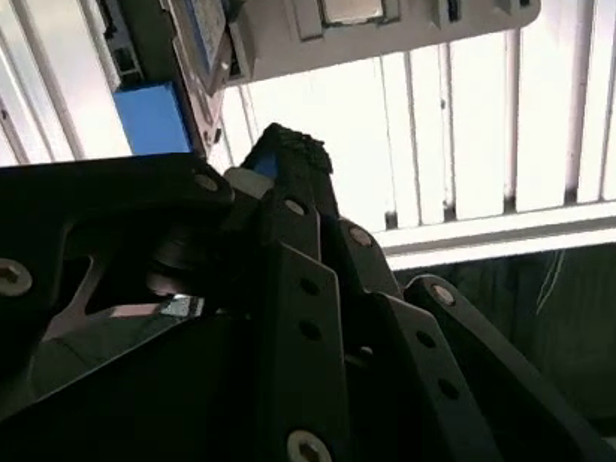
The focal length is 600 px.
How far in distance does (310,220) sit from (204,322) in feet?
0.134

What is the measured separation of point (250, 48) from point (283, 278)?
25.6 centimetres

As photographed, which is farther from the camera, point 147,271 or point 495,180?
point 495,180

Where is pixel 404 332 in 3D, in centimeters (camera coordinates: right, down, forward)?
(1.5, 1.6, 9.7)

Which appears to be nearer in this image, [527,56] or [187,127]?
[187,127]

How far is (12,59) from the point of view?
1.133 feet

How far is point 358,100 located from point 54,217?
30.6 cm

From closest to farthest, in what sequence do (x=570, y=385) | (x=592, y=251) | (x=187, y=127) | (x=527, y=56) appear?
(x=187, y=127)
(x=527, y=56)
(x=592, y=251)
(x=570, y=385)

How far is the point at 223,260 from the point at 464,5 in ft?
0.826

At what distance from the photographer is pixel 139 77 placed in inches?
7.68

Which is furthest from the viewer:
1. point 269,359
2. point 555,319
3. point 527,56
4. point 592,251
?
point 555,319

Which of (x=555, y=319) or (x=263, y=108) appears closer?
(x=263, y=108)

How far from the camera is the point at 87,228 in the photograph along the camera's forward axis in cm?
8.8

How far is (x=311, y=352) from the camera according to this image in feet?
0.266

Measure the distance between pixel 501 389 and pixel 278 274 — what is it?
0.145ft

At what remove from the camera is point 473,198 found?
41.4 centimetres

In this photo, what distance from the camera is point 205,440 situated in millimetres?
69

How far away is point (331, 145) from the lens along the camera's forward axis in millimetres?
388

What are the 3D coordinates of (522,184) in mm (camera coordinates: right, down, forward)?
(142, -31, 409)

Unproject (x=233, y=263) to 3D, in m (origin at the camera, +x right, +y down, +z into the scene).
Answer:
(-0.014, 0.006, 0.111)

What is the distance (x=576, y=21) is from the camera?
34.7cm

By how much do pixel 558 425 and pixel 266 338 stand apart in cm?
4.9

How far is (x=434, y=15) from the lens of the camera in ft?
1.062
